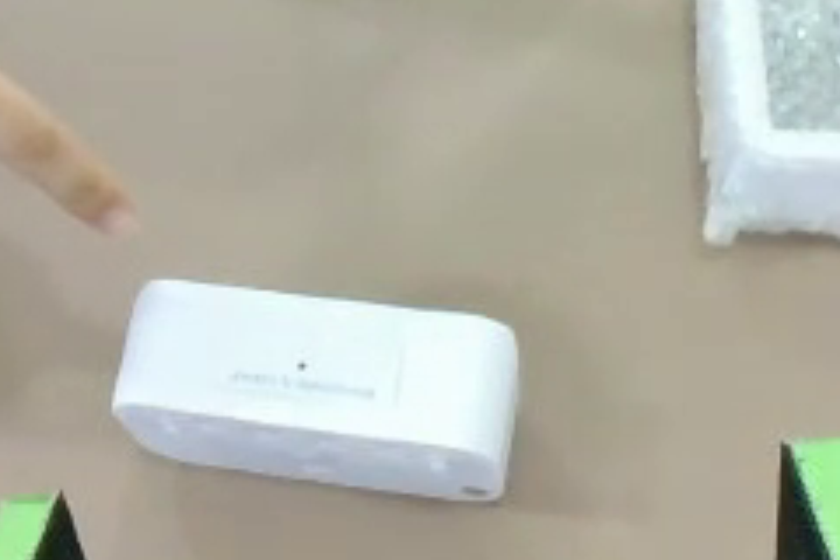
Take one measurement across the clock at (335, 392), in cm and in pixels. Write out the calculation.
True size ≈ 13.4 cm
Edge pixels: (119, 365), (515, 415)
Apparent size = √((515 − 119)² + (415 − 365)²) = 399 px
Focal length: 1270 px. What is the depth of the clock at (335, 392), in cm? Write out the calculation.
Distance from the camera = focal length × true size / apparent size = 1270 × 13.4 / 399 = 42.7 cm
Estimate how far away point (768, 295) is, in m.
0.493
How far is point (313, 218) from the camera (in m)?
0.528
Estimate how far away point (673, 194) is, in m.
0.522
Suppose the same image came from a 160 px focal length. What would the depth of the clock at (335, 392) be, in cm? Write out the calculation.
Distance from the camera = focal length × true size / apparent size = 160 × 13.4 / 399 = 5.4 cm
